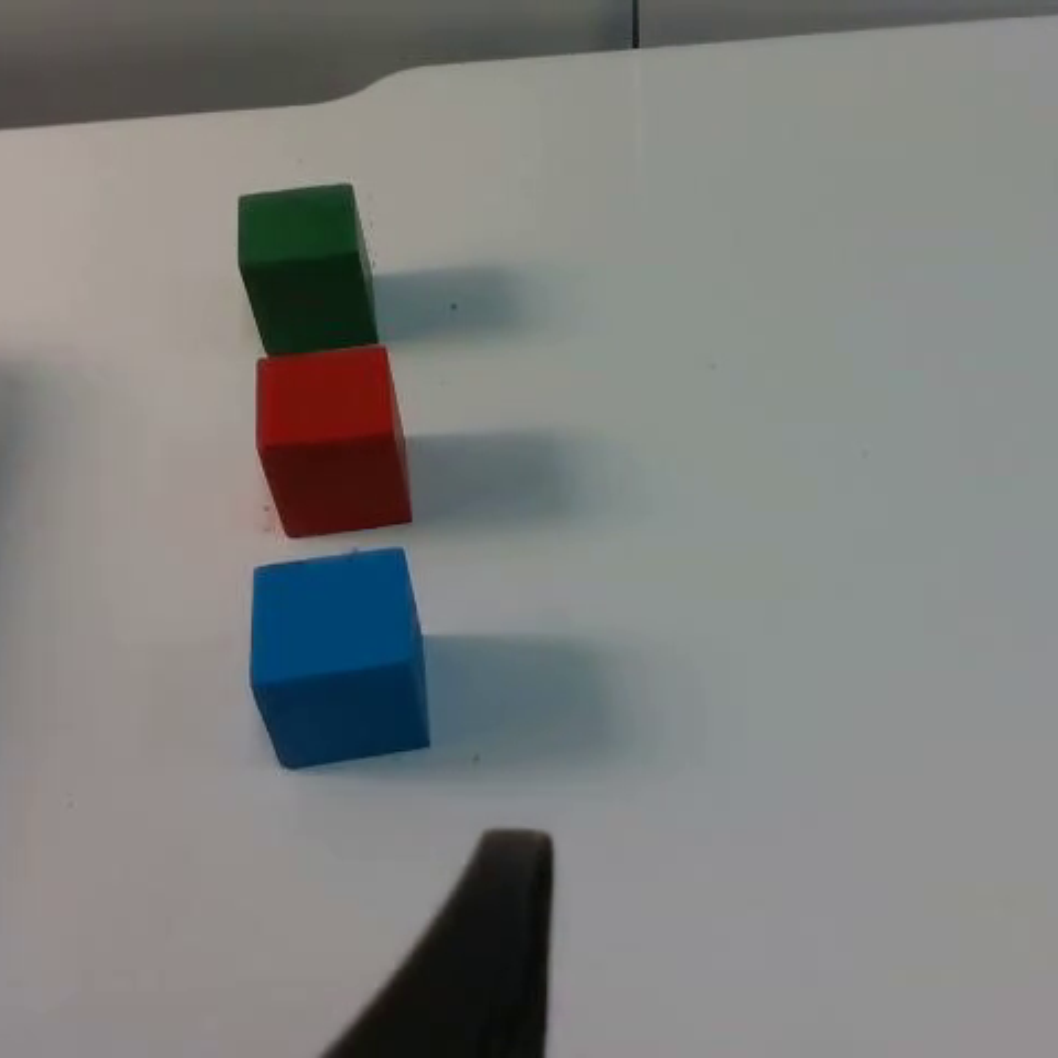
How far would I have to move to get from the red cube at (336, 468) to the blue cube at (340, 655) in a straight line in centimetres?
Around 9.9 cm
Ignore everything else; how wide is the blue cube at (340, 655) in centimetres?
Around 5.2 cm
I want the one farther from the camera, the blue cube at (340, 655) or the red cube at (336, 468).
The red cube
